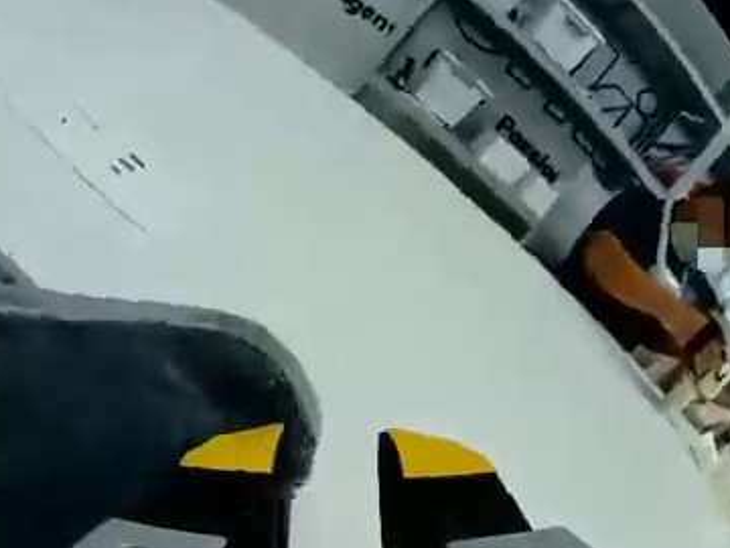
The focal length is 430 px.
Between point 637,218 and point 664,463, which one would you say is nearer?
point 664,463

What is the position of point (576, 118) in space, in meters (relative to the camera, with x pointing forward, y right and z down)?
(2.188, 1.268, -0.876)

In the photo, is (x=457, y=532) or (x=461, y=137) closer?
(x=457, y=532)

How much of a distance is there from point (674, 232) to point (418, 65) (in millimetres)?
1713

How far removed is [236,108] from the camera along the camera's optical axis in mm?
365

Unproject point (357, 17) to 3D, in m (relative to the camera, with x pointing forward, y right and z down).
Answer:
(2.094, -0.022, -1.431)

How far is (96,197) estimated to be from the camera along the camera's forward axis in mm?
178

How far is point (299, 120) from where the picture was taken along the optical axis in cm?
45.6

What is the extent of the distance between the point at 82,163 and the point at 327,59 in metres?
2.361

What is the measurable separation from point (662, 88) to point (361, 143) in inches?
98.29

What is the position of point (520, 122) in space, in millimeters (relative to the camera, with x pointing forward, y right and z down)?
(2290, 925, -863)

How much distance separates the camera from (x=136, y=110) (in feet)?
0.823

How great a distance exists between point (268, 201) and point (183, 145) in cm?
7.2

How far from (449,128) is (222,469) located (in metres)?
2.051

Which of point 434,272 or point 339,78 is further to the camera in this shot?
point 339,78

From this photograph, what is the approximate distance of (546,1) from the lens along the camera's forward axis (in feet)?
4.769

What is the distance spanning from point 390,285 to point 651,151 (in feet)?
9.010

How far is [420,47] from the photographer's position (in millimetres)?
2113

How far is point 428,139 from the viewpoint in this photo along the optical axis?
2.295 metres

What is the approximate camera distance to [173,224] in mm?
208

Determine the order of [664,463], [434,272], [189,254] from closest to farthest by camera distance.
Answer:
[189,254]
[434,272]
[664,463]

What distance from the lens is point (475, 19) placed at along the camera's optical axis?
6.593ft

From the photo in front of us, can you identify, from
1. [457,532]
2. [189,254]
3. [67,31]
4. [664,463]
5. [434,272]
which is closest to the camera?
[457,532]
